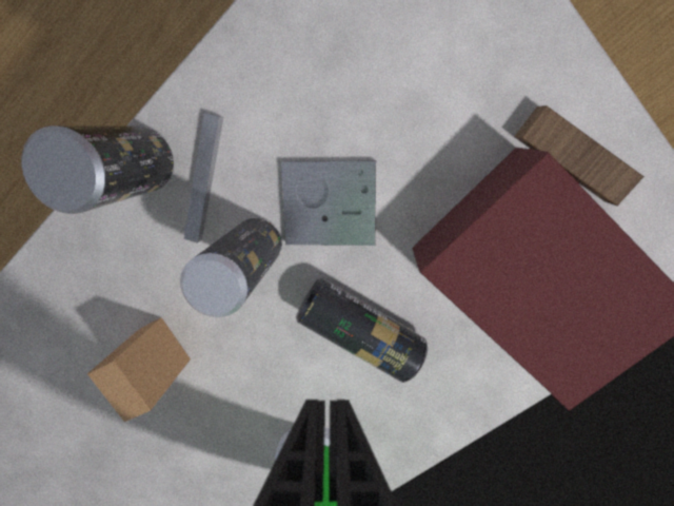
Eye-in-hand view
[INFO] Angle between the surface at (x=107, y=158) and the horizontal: 90°
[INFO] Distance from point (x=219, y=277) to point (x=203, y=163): 15.2 cm
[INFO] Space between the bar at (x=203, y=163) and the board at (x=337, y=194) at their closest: 6.7 cm
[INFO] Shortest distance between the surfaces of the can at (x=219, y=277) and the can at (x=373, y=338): 4.7 cm
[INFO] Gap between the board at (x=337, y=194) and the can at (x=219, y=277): 0.5 cm
